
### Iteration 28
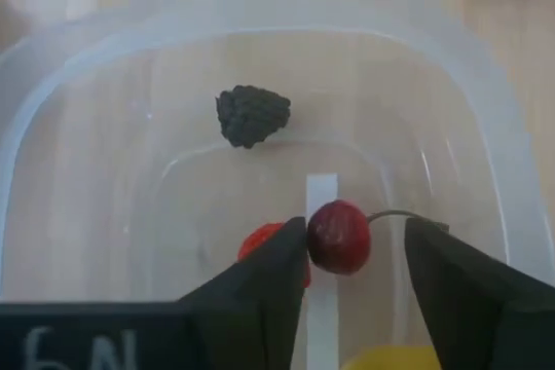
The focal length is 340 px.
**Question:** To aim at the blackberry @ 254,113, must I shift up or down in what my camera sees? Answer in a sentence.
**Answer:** To be aimed dead at the blackberry @ 254,113, I should move in my camera view up.


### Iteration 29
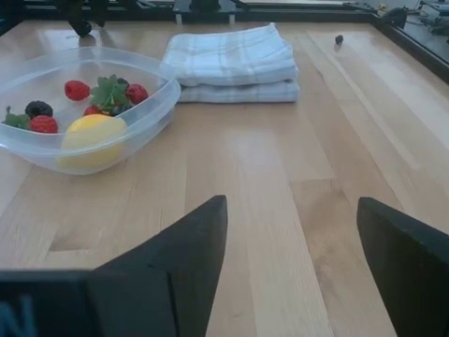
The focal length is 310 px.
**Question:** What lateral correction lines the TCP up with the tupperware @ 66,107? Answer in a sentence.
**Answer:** To line the gripper up with the tupperware @ 66,107, it needs to move 9.3 inches to the left.


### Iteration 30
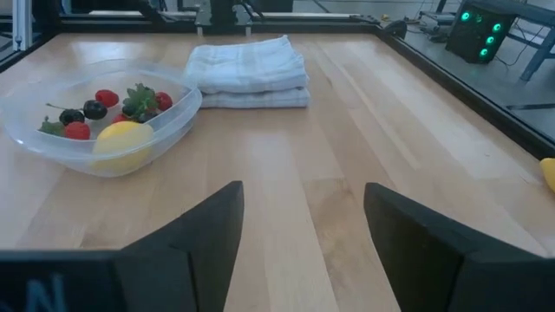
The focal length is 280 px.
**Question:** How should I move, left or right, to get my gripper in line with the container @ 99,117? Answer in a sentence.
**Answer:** For alignment with the container @ 99,117, the direction of travel is left.

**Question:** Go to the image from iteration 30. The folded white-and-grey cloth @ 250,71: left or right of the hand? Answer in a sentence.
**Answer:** To center on the folded white-and-grey cloth @ 250,71, the arm must translate left.

